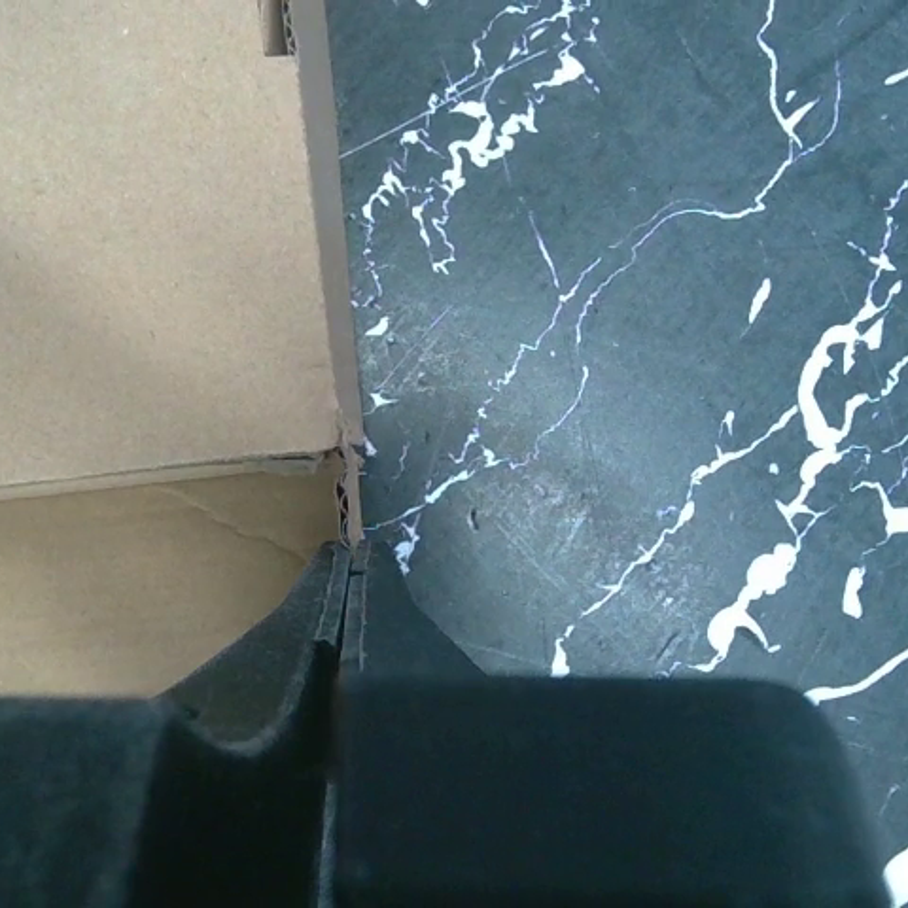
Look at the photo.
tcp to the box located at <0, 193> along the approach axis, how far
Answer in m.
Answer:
about 0.031 m
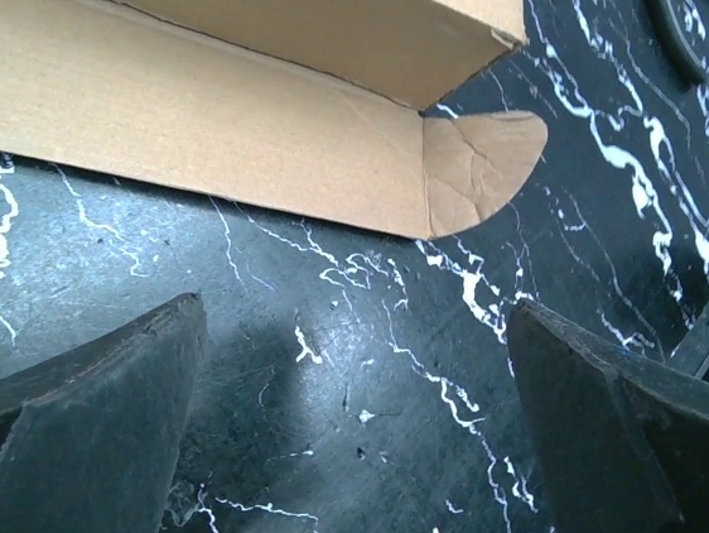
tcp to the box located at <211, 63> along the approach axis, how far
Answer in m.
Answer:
about 0.095 m
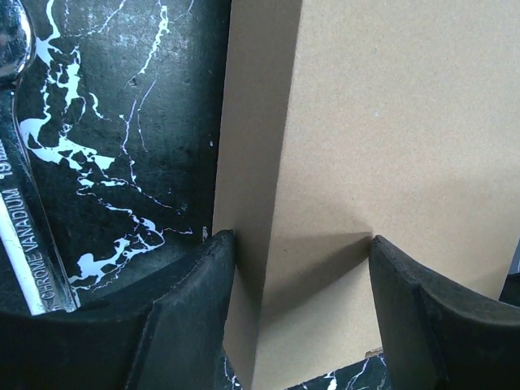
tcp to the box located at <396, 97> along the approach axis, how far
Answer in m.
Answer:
about 0.029 m
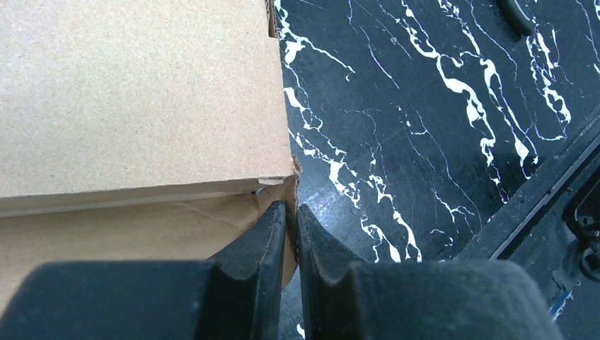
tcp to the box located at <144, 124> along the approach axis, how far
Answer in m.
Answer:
about 0.006 m
